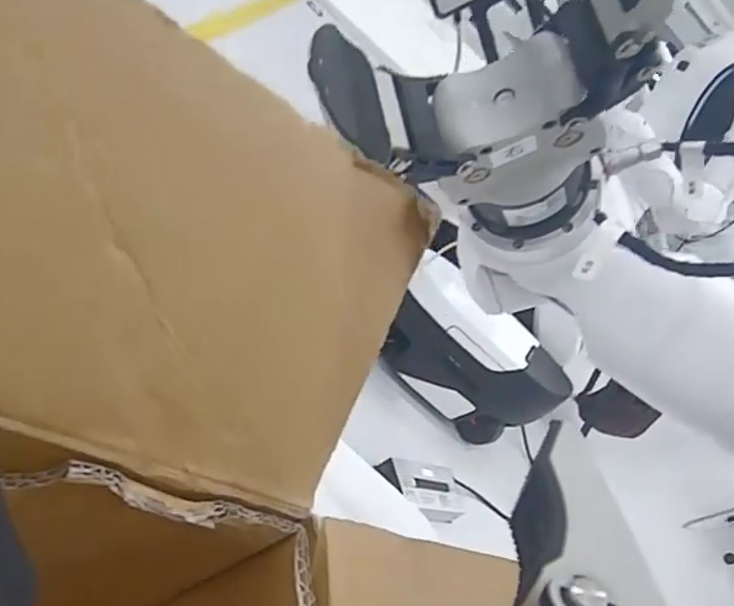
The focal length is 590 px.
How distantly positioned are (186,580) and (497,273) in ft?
0.876

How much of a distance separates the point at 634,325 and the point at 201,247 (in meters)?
0.289

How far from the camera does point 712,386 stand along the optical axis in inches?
15.29

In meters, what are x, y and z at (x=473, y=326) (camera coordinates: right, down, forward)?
(0.294, 0.071, 1.749)

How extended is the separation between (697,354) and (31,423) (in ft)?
1.215

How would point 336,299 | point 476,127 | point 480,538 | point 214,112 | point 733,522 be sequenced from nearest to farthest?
1. point 214,112
2. point 336,299
3. point 476,127
4. point 480,538
5. point 733,522

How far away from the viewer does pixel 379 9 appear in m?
1.381

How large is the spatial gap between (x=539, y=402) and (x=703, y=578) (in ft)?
6.887

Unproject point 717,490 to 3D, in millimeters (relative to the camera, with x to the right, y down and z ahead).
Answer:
(2123, 1148, 3810)

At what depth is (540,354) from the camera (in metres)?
1.892

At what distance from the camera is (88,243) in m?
0.161

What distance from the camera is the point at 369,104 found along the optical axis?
0.808ft

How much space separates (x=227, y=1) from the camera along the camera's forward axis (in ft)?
9.627

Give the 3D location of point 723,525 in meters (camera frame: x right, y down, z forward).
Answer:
(2.080, 1.302, 3.626)

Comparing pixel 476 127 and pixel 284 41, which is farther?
pixel 284 41

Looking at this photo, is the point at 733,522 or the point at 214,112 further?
the point at 733,522

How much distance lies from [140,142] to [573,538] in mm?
151

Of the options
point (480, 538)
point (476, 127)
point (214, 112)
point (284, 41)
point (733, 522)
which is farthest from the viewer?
point (733, 522)

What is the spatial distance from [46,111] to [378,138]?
0.125m

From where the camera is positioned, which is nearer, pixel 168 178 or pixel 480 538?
pixel 168 178

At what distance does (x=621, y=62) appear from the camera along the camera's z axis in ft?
0.788

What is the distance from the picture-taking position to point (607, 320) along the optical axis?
0.386 m

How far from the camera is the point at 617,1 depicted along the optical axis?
23.1 centimetres
